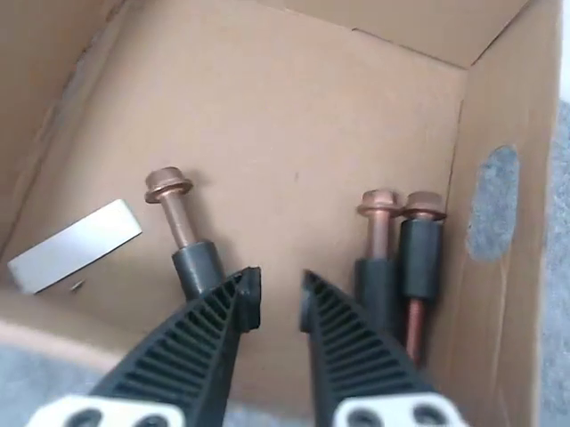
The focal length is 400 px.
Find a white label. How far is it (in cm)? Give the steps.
Position in the image: (76, 245)
Edge pixels: (63, 229), (85, 266)
Span in the image = √((85 − 63)² + (266 − 229)²) = 43 px
Actual span ≈ 1.8 cm
Depth = focal length × actual span / span in the image = 400 × 1.8 / 43 = 16.7 cm
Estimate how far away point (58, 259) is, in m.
0.17
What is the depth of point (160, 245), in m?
0.17
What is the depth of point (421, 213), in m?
0.18
